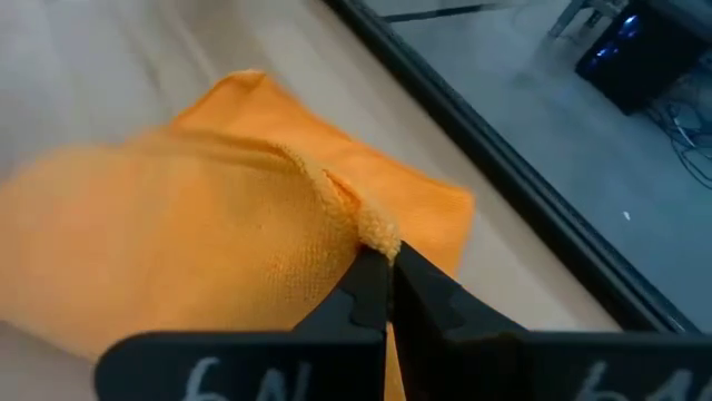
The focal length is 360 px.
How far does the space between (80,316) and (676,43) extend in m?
2.615

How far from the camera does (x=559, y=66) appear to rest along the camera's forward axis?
217.4 centimetres

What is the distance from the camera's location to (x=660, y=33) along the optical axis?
1.891 metres

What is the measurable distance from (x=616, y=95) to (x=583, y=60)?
0.311 metres

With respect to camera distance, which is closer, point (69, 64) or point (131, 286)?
point (131, 286)

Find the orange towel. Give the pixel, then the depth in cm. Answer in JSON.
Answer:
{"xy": [376, 232], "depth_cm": 10.2}

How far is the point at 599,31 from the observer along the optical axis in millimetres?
2392

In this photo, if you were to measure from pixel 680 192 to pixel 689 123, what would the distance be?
605 millimetres

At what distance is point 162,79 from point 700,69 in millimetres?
2593

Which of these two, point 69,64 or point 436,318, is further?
point 69,64

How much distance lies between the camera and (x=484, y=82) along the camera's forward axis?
1.840 metres

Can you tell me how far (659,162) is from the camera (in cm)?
186.7

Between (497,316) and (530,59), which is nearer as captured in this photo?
(497,316)

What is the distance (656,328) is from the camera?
0.757 ft

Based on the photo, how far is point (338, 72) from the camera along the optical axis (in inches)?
12.91

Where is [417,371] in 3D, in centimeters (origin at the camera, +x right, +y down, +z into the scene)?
(1.4, 3.7, 7.9)

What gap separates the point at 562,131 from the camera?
5.850ft

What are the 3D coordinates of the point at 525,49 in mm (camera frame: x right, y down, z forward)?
(1055, -931, 2190)
